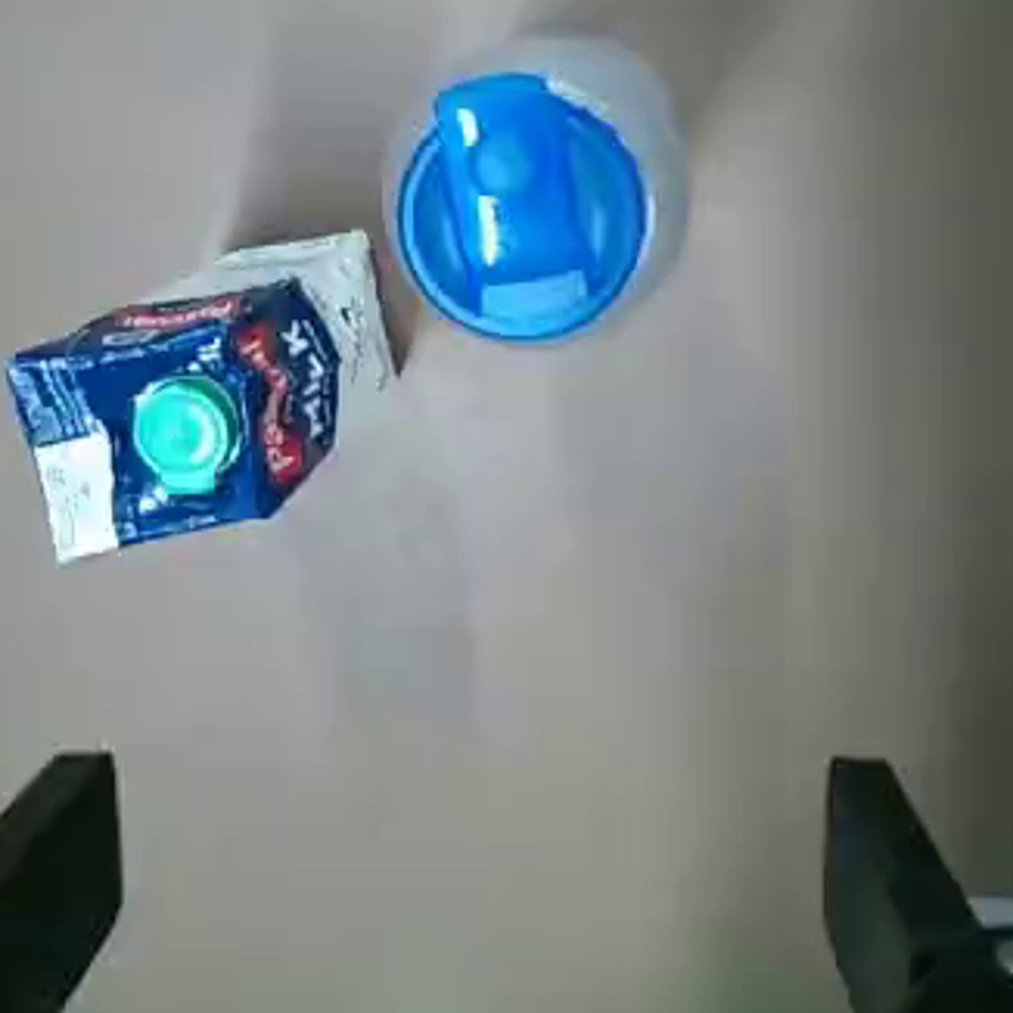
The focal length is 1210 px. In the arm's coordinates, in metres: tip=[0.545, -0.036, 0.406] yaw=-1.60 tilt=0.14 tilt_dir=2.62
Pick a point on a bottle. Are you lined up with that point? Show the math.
Bottle: pixel (542, 169)
Spot straight below the gripper: (598, 277)
Error right in the image ≈ -0.005 m
Error up in the image ≈ 0.067 m
Image right, in the arm's axes = (cos(yaw), sin(yaw)) = (cos(-1.60), sin(-1.60)) = (-0.029, -1.000)
Image up, in the arm's axes = (-sin(yaw), cos(yaw)) = (1.000, -0.029)
Move = error right × image right + error up × image up = -0.005 × (-0.029, -1.000) + 0.067 × (1.000, -0.029) = (0.067, 0.003) m
New position = tip + move = (0.545, -0.036) + (0.067, 0.003) = (0.612, -0.033) m
Distance to move = √(0.067² + 0.003²) = 0.067 m
Lined up (within 0.02 m)? 0.067 ≥ 0.02, so no
